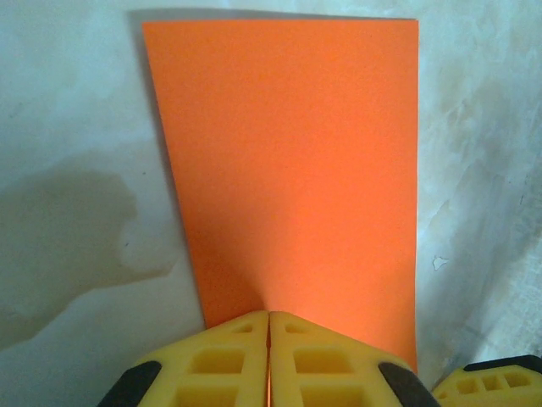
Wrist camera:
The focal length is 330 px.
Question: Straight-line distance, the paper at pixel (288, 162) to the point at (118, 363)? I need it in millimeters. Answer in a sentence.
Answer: The segment joining the paper at pixel (288, 162) and the point at (118, 363) has a length of 61mm.

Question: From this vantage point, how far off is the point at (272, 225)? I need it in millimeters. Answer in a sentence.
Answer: From where the picture was taken, the point at (272, 225) is about 89mm away.

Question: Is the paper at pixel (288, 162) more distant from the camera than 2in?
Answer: yes

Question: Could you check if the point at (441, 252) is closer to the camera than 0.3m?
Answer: yes

